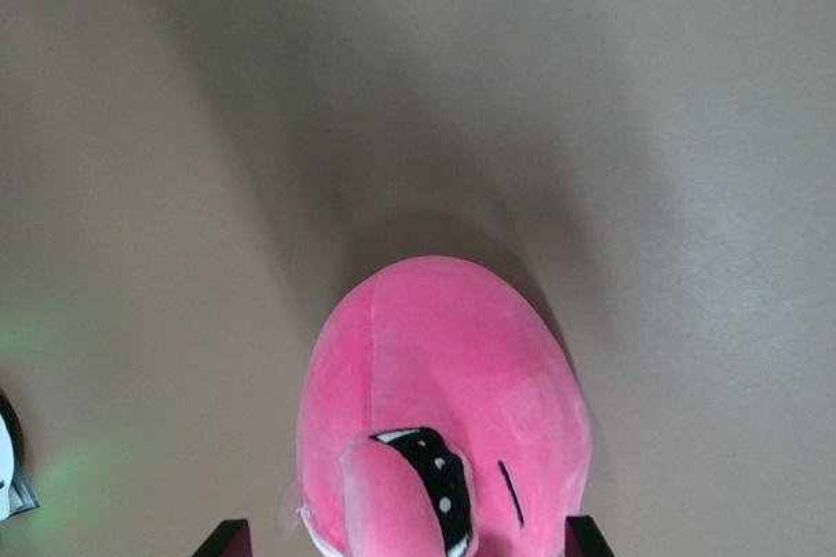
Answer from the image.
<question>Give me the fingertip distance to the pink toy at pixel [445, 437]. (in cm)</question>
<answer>About 4.2 centimeters straight-line.</answer>
